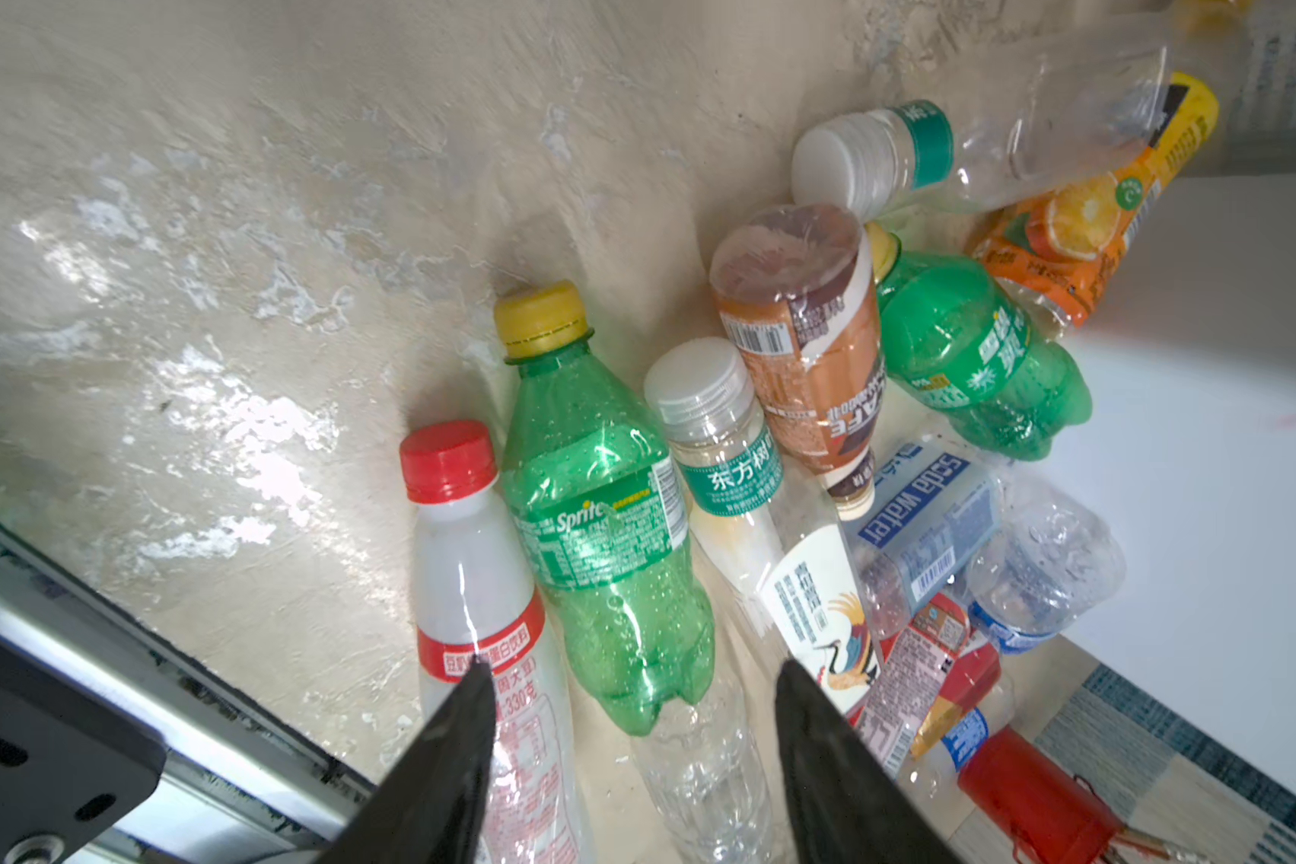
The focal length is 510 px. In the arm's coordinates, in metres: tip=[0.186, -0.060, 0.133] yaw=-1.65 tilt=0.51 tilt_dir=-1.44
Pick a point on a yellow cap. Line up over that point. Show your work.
Yellow cap: at (538, 317)
Spot straight below the gripper: (490, 456)
Offset right in the picture ≈ 0.018 m
Offset up in the picture ≈ 0.045 m
Picture right, in the arm's axes = (cos(yaw), sin(yaw)) = (cos(-1.65), sin(-1.65)) = (-0.079, -0.997)
Picture up, in the arm's axes = (-sin(yaw), cos(yaw)) = (0.997, -0.079)
Move = offset right × picture right + offset up × picture up = 0.018 × (-0.079, -0.997) + 0.045 × (0.997, -0.079) = (0.043, -0.022) m
Goal = tip + move = (0.186, -0.060) + (0.043, -0.022) = (0.229, -0.082) m
Length of the move = √(0.043² + (-0.022)²) = 0.048 m
Lined up to begin with (within 0.02 m)? 0.048 ≥ 0.02, so no
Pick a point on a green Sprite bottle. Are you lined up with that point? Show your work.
Green Sprite bottle: at (589, 478)
Spot straight below the gripper: (490, 456)
Offset right in the picture ≈ 0.026 m
Offset up in the picture ≈ -0.003 m
Picture right, in the arm's axes = (cos(yaw), sin(yaw)) = (cos(-1.65), sin(-1.65)) = (-0.079, -0.997)
Picture up, in the arm's axes = (-sin(yaw), cos(yaw)) = (0.997, -0.079)
Move = offset right × picture right + offset up × picture up = 0.026 × (-0.079, -0.997) + (-0.003) × (0.997, -0.079) = (-0.005, -0.026) m
Goal = tip + move = (0.186, -0.060) + (-0.005, -0.026) = (0.181, -0.086) m
Length of the move = √((-0.005)² + (-0.026)²) = 0.026 m
Lined up (within 0.02 m)? 0.026 ≥ 0.02, so no
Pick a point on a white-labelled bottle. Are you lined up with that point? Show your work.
White-labelled bottle: at (472, 586)
Spot straight below the gripper: (490, 456)
Offset right in the picture ≈ -0.012 m
Offset up in the picture ≈ -0.038 m
Picture right, in the arm's axes = (cos(yaw), sin(yaw)) = (cos(-1.65), sin(-1.65)) = (-0.079, -0.997)
Picture up, in the arm's axes = (-sin(yaw), cos(yaw)) = (0.997, -0.079)
Move = offset right × picture right + offset up × picture up = -0.012 × (-0.079, -0.997) + (-0.038) × (0.997, -0.079) = (-0.037, 0.015) m
Goal = tip + move = (0.186, -0.060) + (-0.037, 0.015) = (0.149, -0.045) m
Length of the move = √((-0.037)² + 0.015²) = 0.040 m
Lined up (within 0.02 m)? 0.040 ≥ 0.02, so no
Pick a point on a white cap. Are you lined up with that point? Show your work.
White cap: at (695, 386)
Spot straight below the gripper: (490, 456)
Offset right in the picture ≈ 0.071 m
Offset up in the picture ≈ 0.018 m
Picture right, in the arm's axes = (cos(yaw), sin(yaw)) = (cos(-1.65), sin(-1.65)) = (-0.079, -0.997)
Picture up, in the arm's axes = (-sin(yaw), cos(yaw)) = (0.997, -0.079)
Move = offset right × picture right + offset up × picture up = 0.071 × (-0.079, -0.997) + 0.018 × (0.997, -0.079) = (0.012, -0.072) m
Goal = tip + move = (0.186, -0.060) + (0.012, -0.072) = (0.198, -0.132) m
Length of the move = √(0.012² + (-0.072)²) = 0.073 m
Lined up (within 0.02 m)? 0.073 ≥ 0.02, so no
